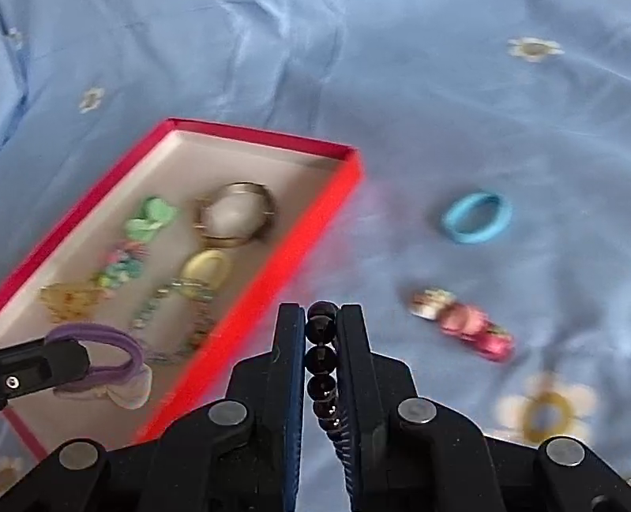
From where this photo was taken, how far away is the spot at column 1, row 71 (m)?
0.696
Work out how far the spot at column 580, row 382 is from the camera's viewpoint. Give it in m.
0.198
How far would I have to move to get from the spot at column 544, row 453 to the spot at column 9, row 285 in a straight line (m)?
0.401
The spot at column 409, row 351 is how far from the camera (m)?
0.244
The spot at column 544, row 453 closer than the spot at column 9, row 285?
yes
Guess how far the spot at column 43, row 376 is from the lens. Give it in m.
0.184
Find out if the spot at column 155, row 106 is farther than 1 m from the camera
no
The spot at column 43, row 376 is how far from the spot at column 1, row 71 (m)?
0.778
